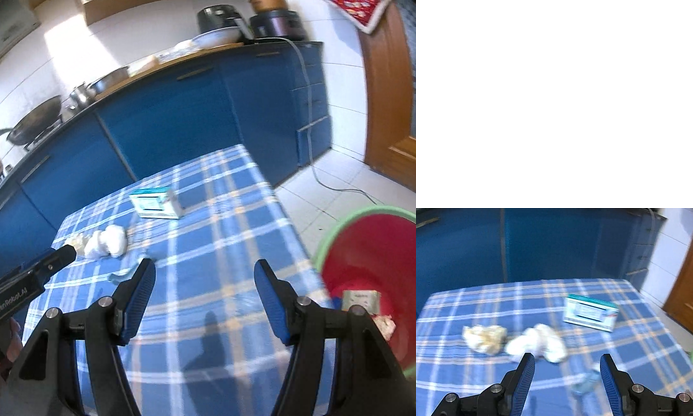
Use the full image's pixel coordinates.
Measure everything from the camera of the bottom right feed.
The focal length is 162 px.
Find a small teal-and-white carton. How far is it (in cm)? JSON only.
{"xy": [591, 313], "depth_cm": 27.6}
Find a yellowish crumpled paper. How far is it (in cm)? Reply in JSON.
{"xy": [485, 339], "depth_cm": 20.3}
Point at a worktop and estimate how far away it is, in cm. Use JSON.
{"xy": [449, 366], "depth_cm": 19.6}
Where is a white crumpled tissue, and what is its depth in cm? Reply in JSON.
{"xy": [538, 343], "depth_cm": 21.3}
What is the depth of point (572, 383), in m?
0.21
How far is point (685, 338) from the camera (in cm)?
107.7
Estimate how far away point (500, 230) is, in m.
0.44
